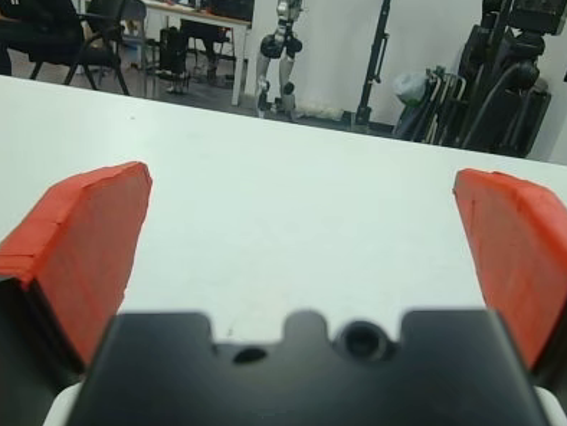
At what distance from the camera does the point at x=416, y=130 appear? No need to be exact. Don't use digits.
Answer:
Eight feet
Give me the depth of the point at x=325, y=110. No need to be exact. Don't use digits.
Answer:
Eleven feet
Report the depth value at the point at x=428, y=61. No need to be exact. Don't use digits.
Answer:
Ten feet
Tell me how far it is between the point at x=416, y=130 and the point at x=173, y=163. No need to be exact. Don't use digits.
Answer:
Seven feet
